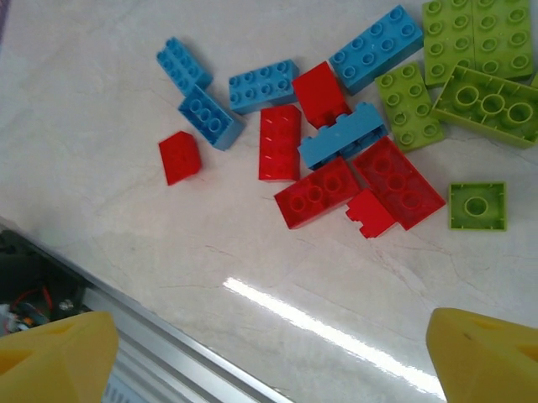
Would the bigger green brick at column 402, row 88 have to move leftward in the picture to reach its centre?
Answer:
yes
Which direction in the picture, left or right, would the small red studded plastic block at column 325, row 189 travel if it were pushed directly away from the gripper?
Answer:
right
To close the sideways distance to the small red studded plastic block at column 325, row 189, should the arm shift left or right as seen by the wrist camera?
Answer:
right
